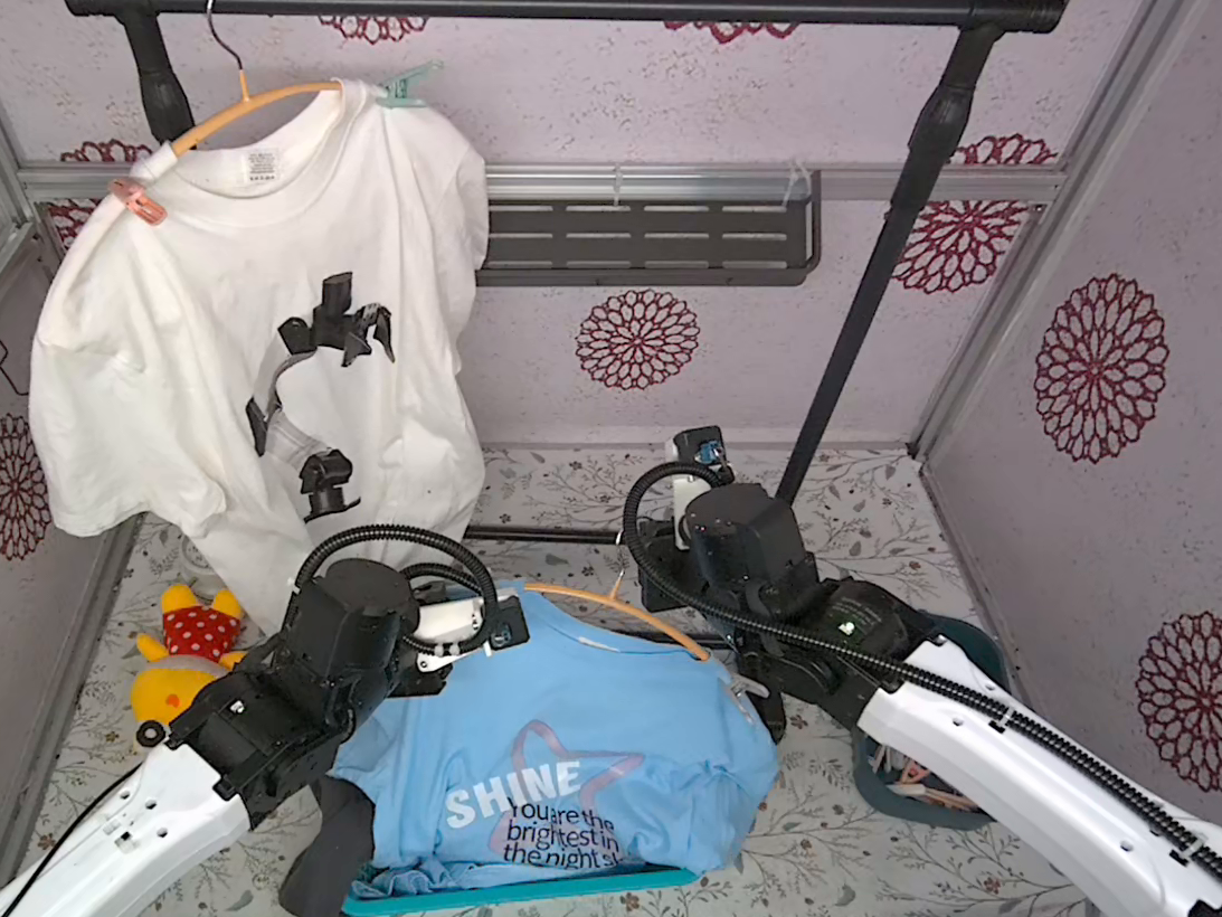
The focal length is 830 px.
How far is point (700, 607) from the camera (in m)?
0.537
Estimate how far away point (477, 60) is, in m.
0.859
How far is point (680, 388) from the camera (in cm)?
121.2
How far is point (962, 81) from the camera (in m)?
0.573
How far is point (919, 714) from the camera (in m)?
0.481
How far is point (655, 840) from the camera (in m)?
0.755
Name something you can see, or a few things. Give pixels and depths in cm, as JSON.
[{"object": "mint green clothespin", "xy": [397, 94], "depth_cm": 68.3}, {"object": "white t-shirt", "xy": [253, 357], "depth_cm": 73.7}, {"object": "wooden hanger with metal hook", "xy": [250, 101], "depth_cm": 61.2}, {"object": "pink clothespin", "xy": [141, 205], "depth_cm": 58.1}, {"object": "yellow plush toy", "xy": [193, 635], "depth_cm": 95.8}, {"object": "teal perforated tray", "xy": [448, 897], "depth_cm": 76.7}]
